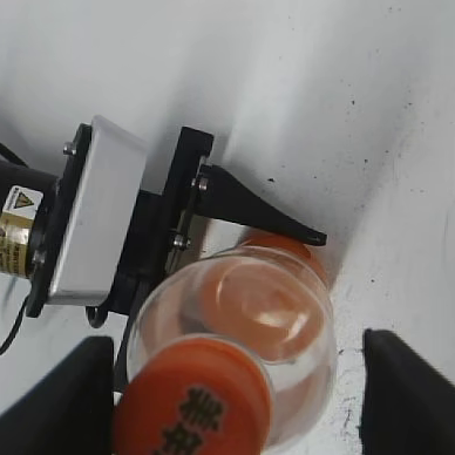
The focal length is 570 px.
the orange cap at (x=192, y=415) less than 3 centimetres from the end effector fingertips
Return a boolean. true
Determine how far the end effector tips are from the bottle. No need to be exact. about 1 centimetre
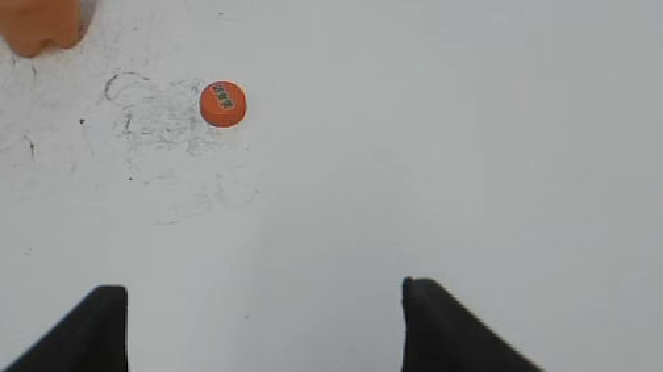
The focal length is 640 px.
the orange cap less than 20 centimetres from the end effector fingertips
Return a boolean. false
